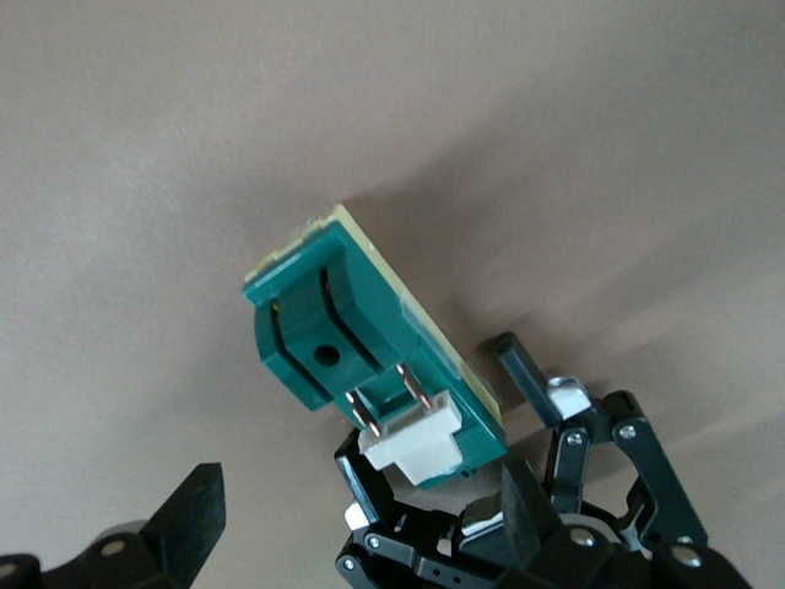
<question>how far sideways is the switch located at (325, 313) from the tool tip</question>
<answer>left 1.1 cm</answer>
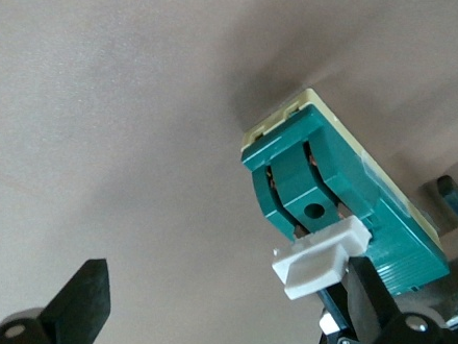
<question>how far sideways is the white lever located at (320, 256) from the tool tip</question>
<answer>right 3.6 cm</answer>
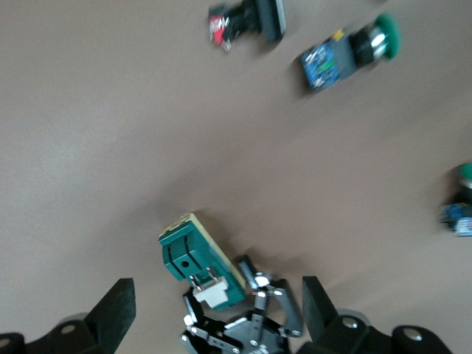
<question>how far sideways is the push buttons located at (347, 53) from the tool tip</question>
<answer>right 10.4 cm</answer>
